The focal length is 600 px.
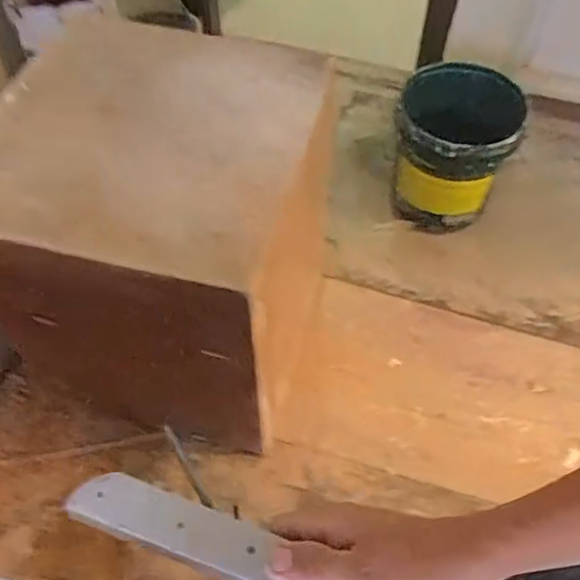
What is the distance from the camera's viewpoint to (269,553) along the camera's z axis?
373mm

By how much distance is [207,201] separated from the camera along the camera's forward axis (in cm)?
89.2

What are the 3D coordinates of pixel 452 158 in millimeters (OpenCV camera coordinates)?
(365, -292, 1350)

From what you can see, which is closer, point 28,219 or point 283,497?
point 28,219

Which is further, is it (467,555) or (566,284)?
(566,284)

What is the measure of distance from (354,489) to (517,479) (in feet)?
1.122

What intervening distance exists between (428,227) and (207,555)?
1.326 meters

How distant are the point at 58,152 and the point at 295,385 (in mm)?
711

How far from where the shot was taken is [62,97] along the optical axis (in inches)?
36.12

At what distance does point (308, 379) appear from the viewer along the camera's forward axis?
135.9 cm

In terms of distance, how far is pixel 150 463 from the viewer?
1.247 meters

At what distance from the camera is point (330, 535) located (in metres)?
0.376

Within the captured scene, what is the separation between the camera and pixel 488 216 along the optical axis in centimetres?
160.1

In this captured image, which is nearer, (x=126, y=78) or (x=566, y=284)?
(x=126, y=78)

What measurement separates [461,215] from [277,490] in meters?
0.844

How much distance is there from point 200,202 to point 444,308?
786 mm

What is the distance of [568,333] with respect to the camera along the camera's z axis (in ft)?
4.651

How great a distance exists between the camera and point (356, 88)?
1.823 meters

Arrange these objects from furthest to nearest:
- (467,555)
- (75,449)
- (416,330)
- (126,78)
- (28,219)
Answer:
(416,330), (75,449), (126,78), (28,219), (467,555)

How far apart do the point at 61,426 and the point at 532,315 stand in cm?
110.9

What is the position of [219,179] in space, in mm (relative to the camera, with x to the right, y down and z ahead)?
(-107, -166, 916)

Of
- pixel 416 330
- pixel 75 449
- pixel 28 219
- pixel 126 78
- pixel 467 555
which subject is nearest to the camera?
pixel 467 555

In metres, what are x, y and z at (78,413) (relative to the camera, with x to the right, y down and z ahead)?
(-0.447, 0.261, 1.263)
